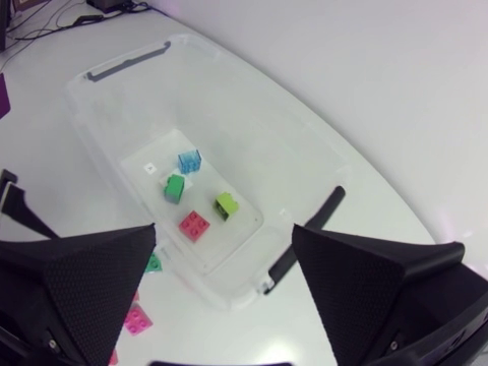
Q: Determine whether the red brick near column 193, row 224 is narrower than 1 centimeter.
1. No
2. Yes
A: 1.
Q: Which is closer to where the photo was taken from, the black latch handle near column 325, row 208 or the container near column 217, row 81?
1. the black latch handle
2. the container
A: 1.
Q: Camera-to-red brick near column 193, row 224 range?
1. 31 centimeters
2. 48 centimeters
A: 1.
